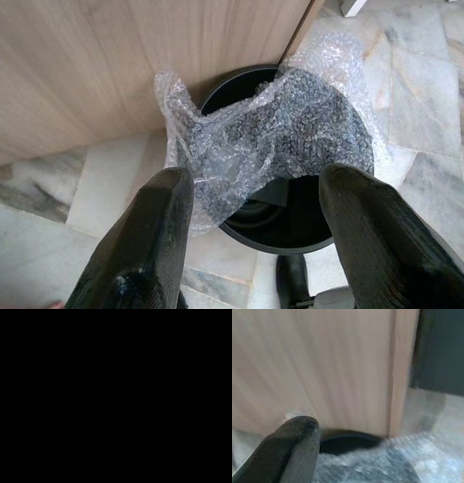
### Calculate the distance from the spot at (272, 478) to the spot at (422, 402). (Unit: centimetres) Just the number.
84.3

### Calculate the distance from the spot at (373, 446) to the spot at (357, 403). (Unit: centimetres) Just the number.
14.4

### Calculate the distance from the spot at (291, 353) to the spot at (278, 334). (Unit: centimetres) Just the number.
3.5

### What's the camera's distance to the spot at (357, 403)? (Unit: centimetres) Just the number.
42.3

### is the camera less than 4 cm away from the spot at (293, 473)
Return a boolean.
False

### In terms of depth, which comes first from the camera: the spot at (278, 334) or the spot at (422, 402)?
spot at (278, 334)

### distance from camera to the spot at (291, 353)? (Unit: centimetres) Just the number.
34.4

